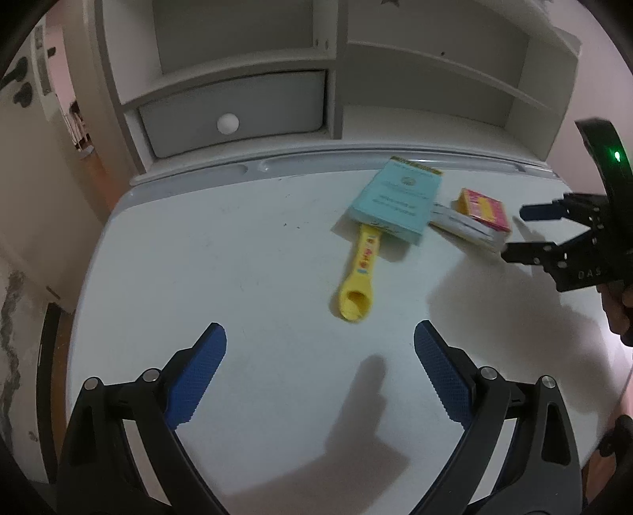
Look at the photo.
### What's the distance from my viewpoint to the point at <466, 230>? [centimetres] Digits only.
18.1

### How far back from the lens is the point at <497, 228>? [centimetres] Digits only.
18.0

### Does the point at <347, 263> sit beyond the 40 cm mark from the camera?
no

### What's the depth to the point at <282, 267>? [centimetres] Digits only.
17.1

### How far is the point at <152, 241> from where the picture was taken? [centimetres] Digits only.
18.2

